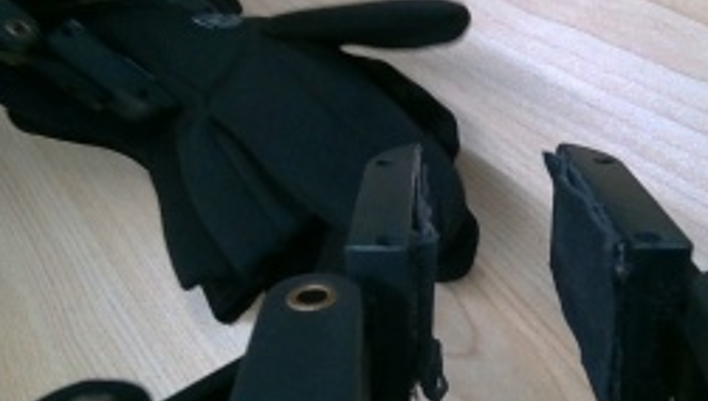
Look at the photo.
- How distant is point (283, 105) from point (57, 32) in cm?
= 7.1
- Measure how far point (497, 170) and point (108, 320) are from each other. Report lengths in cm.
= 13.6
- What depth would a depth sensor at the camera report for point (165, 283) in cm?
= 21.2
- Is distance camera to point (57, 32) smaller than 34 centimeters? Write 1 for yes and 0 for no.
= 1
- Which of point (210, 103) and point (57, 165) is the camera farther from?
= point (57, 165)
- Compute the depth of point (497, 170) in camera coordinates. Report lengths in cm.
= 17.8
- Order point (283, 105) and point (108, 320) by distance to the camera: which is closest?
= point (283, 105)
